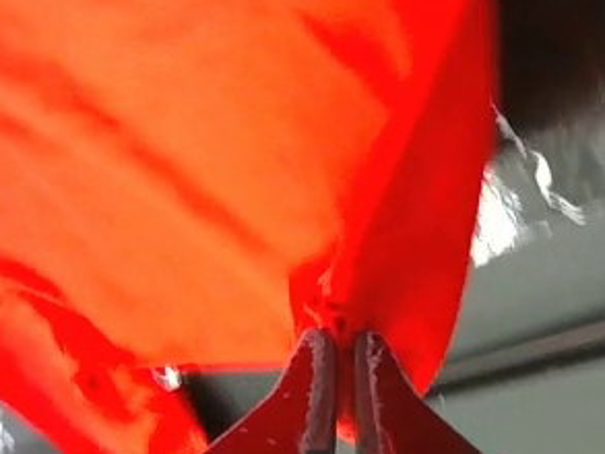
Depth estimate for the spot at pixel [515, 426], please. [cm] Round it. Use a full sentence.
The camera is separated from the spot at pixel [515, 426] by 27 cm.

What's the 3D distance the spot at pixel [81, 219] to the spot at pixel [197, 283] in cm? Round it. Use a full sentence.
The spot at pixel [81, 219] and the spot at pixel [197, 283] sit about 7 cm from each other.

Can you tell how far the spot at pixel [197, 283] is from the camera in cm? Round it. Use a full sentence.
The range from the camera to the spot at pixel [197, 283] is 34 cm.

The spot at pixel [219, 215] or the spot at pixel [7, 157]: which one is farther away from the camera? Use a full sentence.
Comparing the spot at pixel [7, 157] and the spot at pixel [219, 215], the more distant object is the spot at pixel [7, 157].

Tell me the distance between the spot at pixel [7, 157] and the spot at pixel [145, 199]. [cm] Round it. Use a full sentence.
In the real scene, the spot at pixel [7, 157] and the spot at pixel [145, 199] are separated by 9 cm, point to point.

